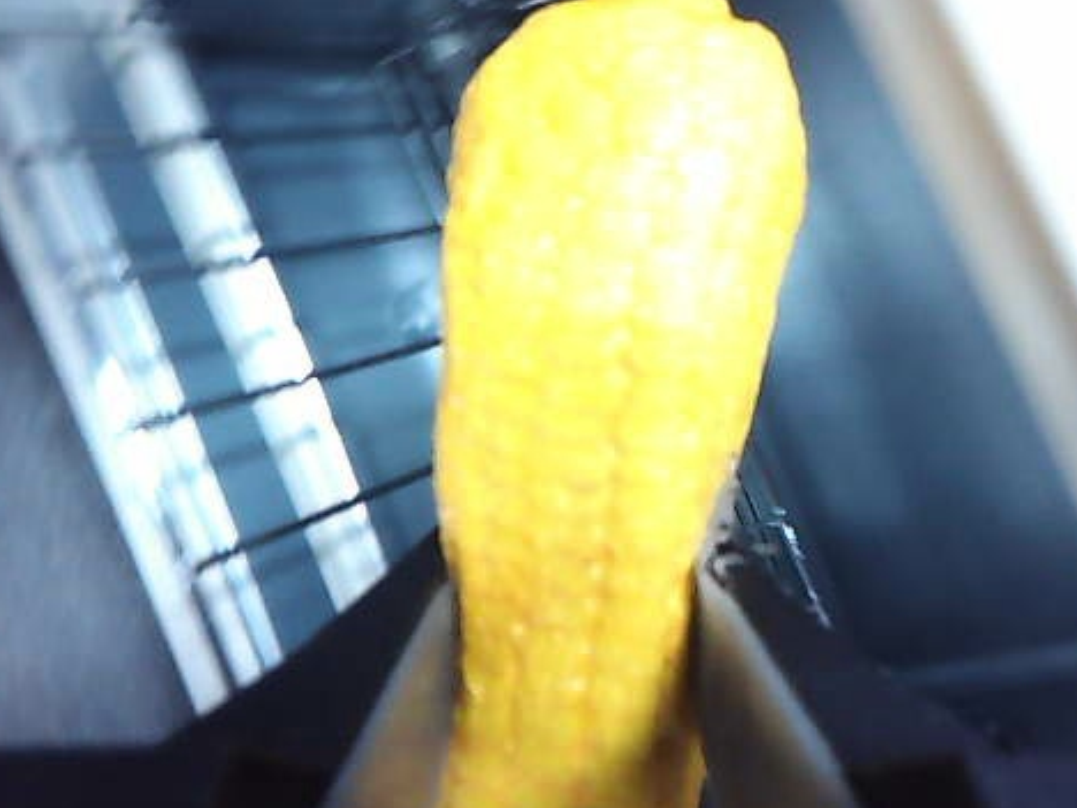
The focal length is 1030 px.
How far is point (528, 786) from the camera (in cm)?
11.3
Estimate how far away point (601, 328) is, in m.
0.101
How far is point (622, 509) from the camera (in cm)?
10.5
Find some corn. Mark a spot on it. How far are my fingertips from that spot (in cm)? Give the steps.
Where the fingertips would meet: pixel (585, 604), depth ≈ 12.3 cm
Corn: pixel (629, 173), depth ≈ 9.7 cm
Forward = object depth − fingertip depth = 9.7 − 12.3 = -2.6 cm
Right of the fingertips ≈ 0.4 cm
Down from the fingertips ≈ -4.7 cm
Distance = √(forward² + right² + down²) = √((-2.6)² + 0.4² + (-4.7)²) = 5.4 cm
